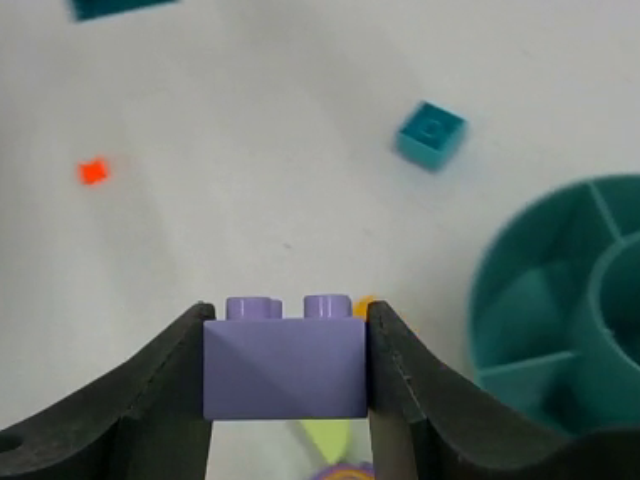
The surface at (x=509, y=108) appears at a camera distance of 17 in.
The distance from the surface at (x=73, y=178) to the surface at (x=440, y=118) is 10 in.
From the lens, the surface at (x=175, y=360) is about 4 in away.
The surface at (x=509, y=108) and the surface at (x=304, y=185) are 6 in apart.
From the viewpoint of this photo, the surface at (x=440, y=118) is 16 in away.
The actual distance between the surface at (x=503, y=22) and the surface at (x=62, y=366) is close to 15 in.
